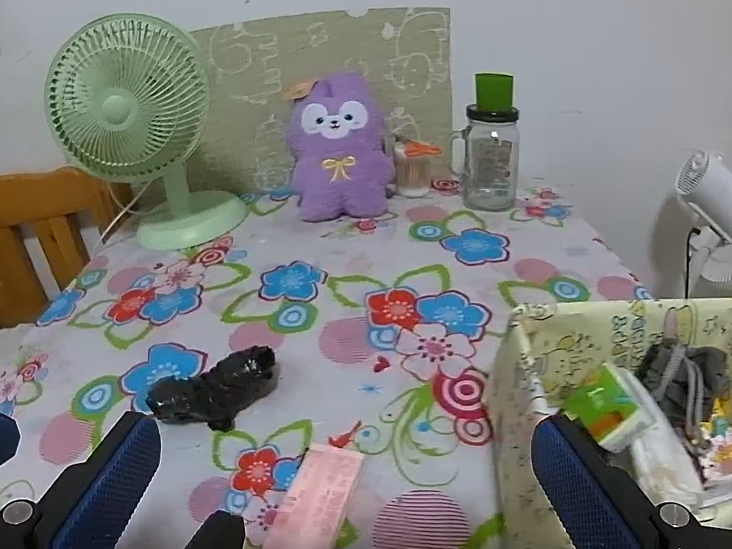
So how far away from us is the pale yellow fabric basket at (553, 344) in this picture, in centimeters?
25.4 centimeters
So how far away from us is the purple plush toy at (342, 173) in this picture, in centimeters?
57.6 centimeters
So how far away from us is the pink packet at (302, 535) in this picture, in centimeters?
23.5 centimeters
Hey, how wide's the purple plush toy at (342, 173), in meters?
0.125 meters
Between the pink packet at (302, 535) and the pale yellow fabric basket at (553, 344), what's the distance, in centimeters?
18.9 centimeters
